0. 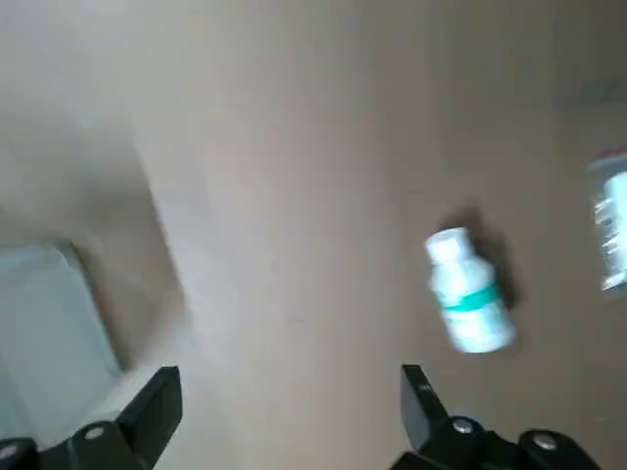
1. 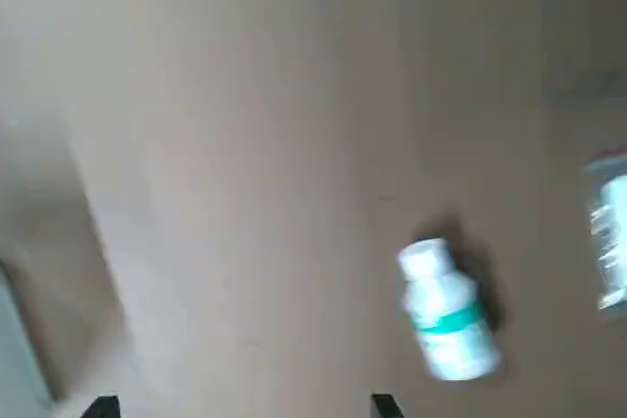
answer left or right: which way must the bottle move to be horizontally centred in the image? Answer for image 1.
Left
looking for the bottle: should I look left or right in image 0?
Right
